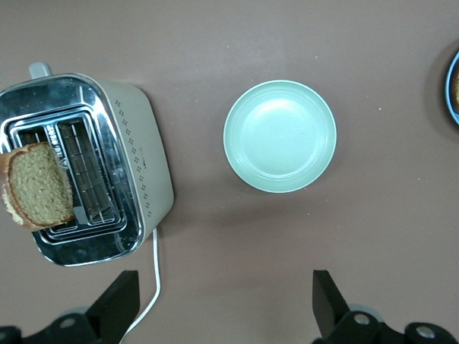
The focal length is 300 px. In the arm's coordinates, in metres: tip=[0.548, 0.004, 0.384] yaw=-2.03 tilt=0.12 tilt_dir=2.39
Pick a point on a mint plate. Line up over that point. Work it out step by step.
Mint plate: pixel (280, 136)
Where the gripper would land: (247, 156)
Error right in the image ~ 0.060 m
Error up in the image ~ 0.034 m
Image right, in the arm's axes = (cos(yaw), sin(yaw)) = (cos(-2.03), sin(-2.03)) = (-0.443, -0.896)
Image up, in the arm's axes = (-sin(yaw), cos(yaw)) = (0.896, -0.443)
Move = error right * image right + error up * image up = 0.060 * (-0.443, -0.896) + 0.034 * (0.896, -0.443) = (0.004, -0.069) m
Goal = tip + move = (0.548, 0.004) + (0.004, -0.069) = (0.552, -0.065) m
Distance to move = sqrt(0.004**2 + (-0.069)**2) = 0.069 m
Already lined up (within 0.02 m)? 0.069 >= 0.02, so no
